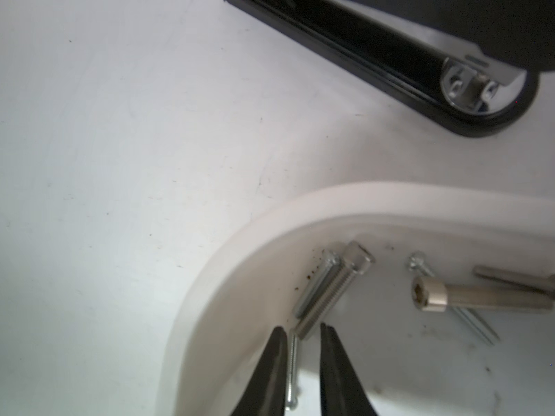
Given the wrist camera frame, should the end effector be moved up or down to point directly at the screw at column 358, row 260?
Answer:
up
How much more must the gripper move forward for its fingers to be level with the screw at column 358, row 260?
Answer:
20 mm
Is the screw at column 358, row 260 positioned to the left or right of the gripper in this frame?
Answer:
right
